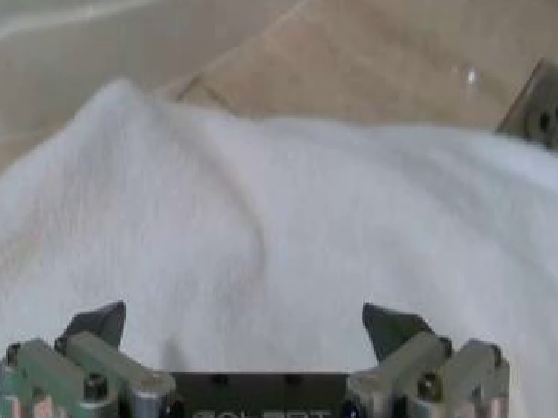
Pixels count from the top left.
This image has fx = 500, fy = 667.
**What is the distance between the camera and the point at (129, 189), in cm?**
approx. 25.3 centimeters

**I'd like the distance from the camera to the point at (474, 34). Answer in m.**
approx. 0.526 meters

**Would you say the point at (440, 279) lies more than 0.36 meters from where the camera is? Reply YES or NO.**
NO

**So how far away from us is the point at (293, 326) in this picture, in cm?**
approx. 25.3 centimeters

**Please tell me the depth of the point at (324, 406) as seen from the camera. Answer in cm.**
approx. 13.8 centimeters

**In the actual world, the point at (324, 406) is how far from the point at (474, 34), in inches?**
approx. 18.3 inches

